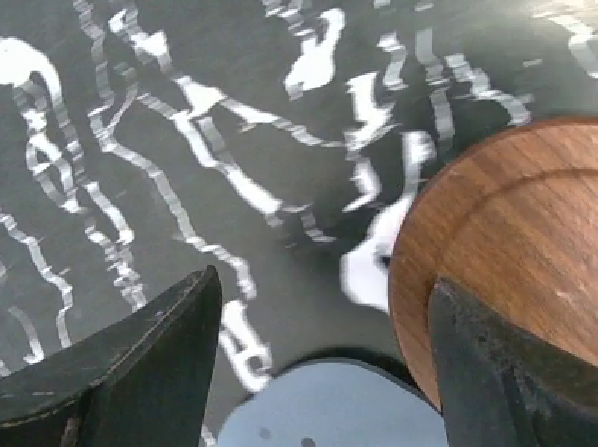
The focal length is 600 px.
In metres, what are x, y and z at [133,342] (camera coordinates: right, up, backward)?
(-0.027, -0.020, -0.100)

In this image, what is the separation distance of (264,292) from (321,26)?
76 millimetres

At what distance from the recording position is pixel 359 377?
6.45 inches

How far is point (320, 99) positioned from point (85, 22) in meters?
0.076

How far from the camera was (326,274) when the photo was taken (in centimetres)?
16.7

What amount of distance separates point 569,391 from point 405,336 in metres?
0.072

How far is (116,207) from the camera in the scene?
0.187 m

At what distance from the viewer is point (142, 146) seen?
0.588ft

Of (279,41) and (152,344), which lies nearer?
(152,344)

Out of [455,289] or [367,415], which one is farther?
[367,415]

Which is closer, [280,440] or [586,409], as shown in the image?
[586,409]

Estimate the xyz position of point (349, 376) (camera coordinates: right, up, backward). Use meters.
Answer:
(0.014, -0.042, -0.165)

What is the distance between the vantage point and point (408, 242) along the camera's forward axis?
14.2 cm

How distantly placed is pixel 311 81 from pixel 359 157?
24 mm

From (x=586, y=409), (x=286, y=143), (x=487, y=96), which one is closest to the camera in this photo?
(x=586, y=409)

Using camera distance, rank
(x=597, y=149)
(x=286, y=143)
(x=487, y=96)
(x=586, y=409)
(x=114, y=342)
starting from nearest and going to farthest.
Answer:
(x=586, y=409) < (x=114, y=342) < (x=597, y=149) < (x=487, y=96) < (x=286, y=143)

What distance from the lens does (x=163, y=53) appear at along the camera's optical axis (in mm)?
170

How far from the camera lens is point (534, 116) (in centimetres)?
13.8

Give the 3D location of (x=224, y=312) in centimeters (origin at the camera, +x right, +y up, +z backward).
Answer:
(-2.2, -2.7, -18.2)

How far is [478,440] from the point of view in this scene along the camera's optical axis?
0.099 metres

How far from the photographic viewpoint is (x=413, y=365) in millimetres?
149

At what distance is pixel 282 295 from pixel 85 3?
102mm

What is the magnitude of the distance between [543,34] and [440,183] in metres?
0.042
